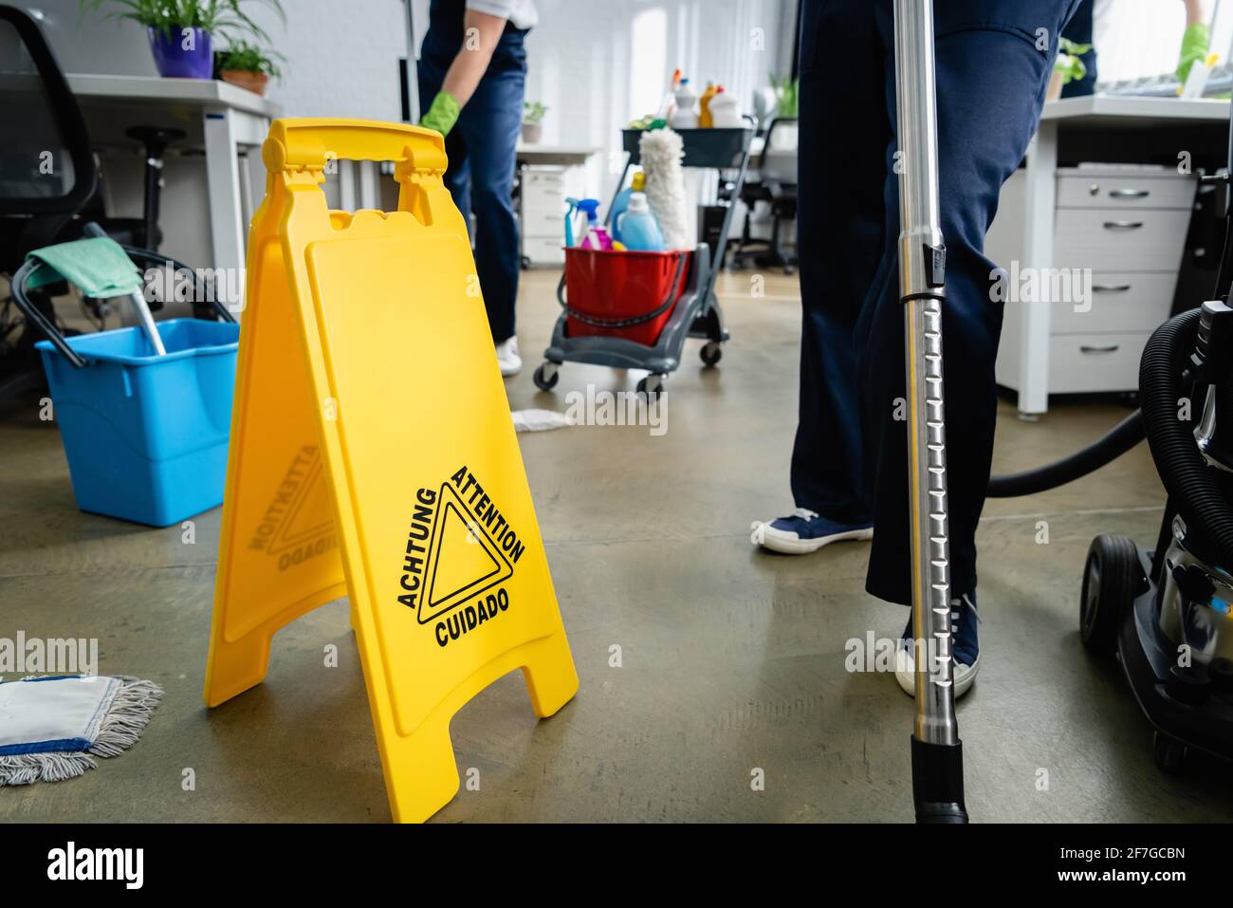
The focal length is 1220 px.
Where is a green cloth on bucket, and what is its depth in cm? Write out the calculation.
Location: (87, 267)
Endpoints: (26, 257), (140, 274)
Size in the image = √((140 - 26)² + (274 - 257)²) = 115 px
Real size ≈ 18.8 cm
Distance = focal length × real size / size in the image = 1220 × 18.8 / 115 = 199.4 cm
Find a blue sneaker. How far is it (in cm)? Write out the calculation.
Location: (804, 532)
Endpoints: (750, 537), (872, 529)
Size in the image = √((872 - 750)² + (537 - 529)²) = 122 px
Real size ≈ 18.7 cm
Distance = focal length × real size / size in the image = 1220 × 18.7 / 122 = 187.0 cm
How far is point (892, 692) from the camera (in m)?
1.500
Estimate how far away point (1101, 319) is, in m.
2.741
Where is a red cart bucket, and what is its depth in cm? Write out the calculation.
Location: (623, 291)
Endpoints: (562, 300), (685, 286)
Size in the image = √((685 - 562)² + (300 - 286)²) = 124 px
Real size ≈ 28.1 cm
Distance = focal length × real size / size in the image = 1220 × 28.1 / 124 = 276.5 cm
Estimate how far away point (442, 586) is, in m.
1.306
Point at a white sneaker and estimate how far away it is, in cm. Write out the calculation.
Location: (910, 671)
Endpoints: (895, 665), (975, 678)
Size in the image = √((975 - 895)² + (678 - 665)²) = 81 px
Real size ≈ 9.9 cm
Distance = focal length × real size / size in the image = 1220 × 9.9 / 81 = 149.1 cm
